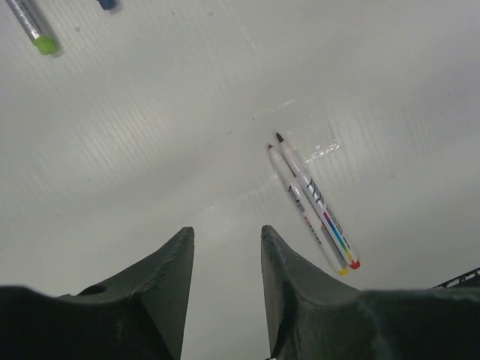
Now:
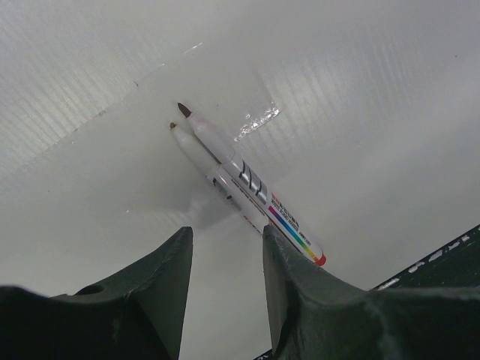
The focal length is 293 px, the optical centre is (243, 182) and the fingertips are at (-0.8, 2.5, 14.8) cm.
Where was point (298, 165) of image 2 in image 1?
[348, 186]
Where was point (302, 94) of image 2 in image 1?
[356, 137]
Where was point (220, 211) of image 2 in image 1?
[289, 211]
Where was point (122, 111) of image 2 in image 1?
[240, 133]
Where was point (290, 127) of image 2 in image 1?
[345, 158]
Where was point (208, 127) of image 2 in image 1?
[292, 150]
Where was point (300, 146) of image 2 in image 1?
[350, 173]
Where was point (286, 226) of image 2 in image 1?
[334, 229]
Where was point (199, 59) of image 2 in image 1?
[293, 107]
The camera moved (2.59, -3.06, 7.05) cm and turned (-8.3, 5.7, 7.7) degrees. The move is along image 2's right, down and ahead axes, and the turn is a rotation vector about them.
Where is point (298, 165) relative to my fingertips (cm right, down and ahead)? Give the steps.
Match in image 1: (348, 186)
Lens distortion: small
With the camera's turn undone = (348, 186) rotated by (8.3, -5.7, -7.7) degrees = (314, 132)
Shift in y = 132 - 165 = -33 px
Pixels from centre = 132 - 182 = -50 px
Depth = (focal length * move down - pixels from centre * move ahead) / shift = (293 * (-3.06) - (-50) * 7.05) / (-33) = (-896.58 - (-352.5)) / (-33) = -544.08 / (-33) = 16.5 cm
Right of the camera = (x - centre x) * depth / focal length = (298 - 243) * 16.5 / 293 = 3.1 cm
Down from the camera = (y - centre y) * depth / focal length = (165 - 182) * 16.5 / 293 = -1.0 cm
From the fingertips = (right, down, depth) - fingertips = (3.1, -1.0, 16.5) - (-0.8, 2.5, 14.8) = (3.9, -3.5, 1.7) cm
Between the fingers? no
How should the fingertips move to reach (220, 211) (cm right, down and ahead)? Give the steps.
Match in image 1: (289, 211)
Lens distortion: small
With the camera's turn undone = (289, 211) rotated by (8.3, -5.7, -7.7) degrees = (260, 164)
Shift in y = 164 - 211 = -47 px
Pixels from centre = 164 - 182 = -18 px
Depth = (focal length * move down - pixels from centre * move ahead) / shift = (293 * (-3.06) - (-18) * 7.05) / (-47) = (-896.58 - (-126.9)) / (-47) = -769.68 / (-47) = 16.4 cm
Right of the camera = (x - centre x) * depth / focal length = (220 - 243) * 16.4 / 293 = -1.3 cm
Down from the camera = (y - centre y) * depth / focal length = (211 - 182) * 16.4 / 293 = 1.6 cm
From the fingertips = (right, down, depth) - fingertips = (-1.3, 1.6, 16.4) - (-0.8, 2.5, 14.8) = (-0.5, -0.9, 1.6) cm
Between the fingers? no
